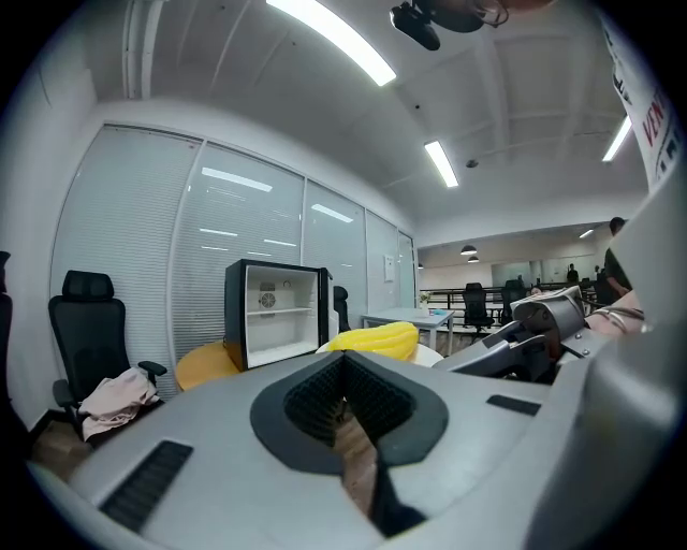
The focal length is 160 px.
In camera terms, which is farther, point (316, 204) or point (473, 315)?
point (473, 315)

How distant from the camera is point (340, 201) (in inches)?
78.14

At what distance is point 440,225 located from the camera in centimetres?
346.8

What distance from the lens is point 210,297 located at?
3.078 feet

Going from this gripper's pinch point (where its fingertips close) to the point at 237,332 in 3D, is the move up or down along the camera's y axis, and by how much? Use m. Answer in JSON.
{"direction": "down", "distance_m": 0.178}

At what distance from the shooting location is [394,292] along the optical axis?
278.6 centimetres

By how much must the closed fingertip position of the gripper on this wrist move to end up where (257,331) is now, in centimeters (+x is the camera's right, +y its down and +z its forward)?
(-45.1, 24.8, 64.0)

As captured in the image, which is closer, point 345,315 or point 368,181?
point 345,315

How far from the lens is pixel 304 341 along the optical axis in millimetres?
862

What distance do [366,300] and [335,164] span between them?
6.281 ft

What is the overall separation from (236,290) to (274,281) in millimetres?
286

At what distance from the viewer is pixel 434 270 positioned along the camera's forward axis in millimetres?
4619

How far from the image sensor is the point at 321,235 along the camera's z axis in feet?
5.59

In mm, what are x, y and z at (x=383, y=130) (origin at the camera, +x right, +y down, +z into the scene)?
(610, -2153, 1941)

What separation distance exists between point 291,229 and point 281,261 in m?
0.33

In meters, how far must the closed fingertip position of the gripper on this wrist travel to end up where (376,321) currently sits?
1.87

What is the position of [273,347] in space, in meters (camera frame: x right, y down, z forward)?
(-0.362, 0.386, 0.756)

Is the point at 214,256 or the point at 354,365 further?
the point at 214,256

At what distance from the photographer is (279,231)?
4.475 ft

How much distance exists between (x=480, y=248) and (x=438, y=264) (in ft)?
4.32

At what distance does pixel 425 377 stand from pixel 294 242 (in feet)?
5.00

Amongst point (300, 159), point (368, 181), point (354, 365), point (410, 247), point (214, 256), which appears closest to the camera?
point (354, 365)

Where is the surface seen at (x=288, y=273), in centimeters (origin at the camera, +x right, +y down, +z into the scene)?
(-26.6, 0.2, 75.9)

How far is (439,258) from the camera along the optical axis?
436.9 cm

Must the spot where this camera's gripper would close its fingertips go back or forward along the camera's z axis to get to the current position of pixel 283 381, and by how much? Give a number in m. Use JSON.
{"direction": "back", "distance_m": 0.043}

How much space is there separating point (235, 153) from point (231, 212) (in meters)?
0.59

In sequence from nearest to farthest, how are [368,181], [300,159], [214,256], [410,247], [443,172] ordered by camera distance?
[214,256], [300,159], [443,172], [368,181], [410,247]
